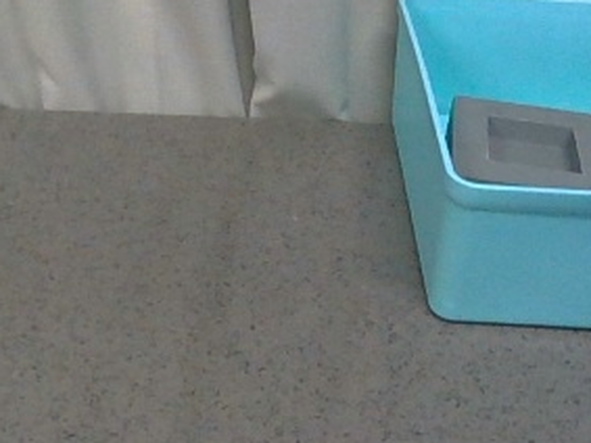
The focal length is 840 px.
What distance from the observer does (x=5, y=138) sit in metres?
0.595

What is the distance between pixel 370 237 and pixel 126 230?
0.155 m

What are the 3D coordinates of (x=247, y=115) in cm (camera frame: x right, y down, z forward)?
(-3.8, -8.2, 64.1)

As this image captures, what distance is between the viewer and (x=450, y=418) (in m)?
0.429

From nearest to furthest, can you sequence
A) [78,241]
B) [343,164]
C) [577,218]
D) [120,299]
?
[577,218], [120,299], [78,241], [343,164]

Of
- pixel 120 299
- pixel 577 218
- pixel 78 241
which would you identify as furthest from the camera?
pixel 78 241

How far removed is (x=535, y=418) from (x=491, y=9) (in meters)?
0.306

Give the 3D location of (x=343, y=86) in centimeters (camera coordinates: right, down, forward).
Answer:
(3.6, -10.3, 63.6)

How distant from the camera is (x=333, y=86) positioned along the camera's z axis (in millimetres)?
628

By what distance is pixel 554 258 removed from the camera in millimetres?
444

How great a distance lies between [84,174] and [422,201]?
0.765ft

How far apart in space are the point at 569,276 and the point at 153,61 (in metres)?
0.333

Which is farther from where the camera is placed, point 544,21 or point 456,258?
point 544,21

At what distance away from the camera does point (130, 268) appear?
49.7 centimetres

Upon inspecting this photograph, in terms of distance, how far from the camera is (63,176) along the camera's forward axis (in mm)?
566

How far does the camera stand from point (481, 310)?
47.5cm

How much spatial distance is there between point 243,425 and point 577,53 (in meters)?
0.390

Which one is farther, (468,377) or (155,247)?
(155,247)

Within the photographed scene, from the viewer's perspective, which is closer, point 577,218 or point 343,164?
point 577,218

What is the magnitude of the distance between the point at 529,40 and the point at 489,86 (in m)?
0.045

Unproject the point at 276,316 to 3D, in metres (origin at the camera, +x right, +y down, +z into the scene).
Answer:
(-0.011, 0.053, 0.476)

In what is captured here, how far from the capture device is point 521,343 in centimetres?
47.4

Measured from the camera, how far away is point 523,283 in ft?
1.501
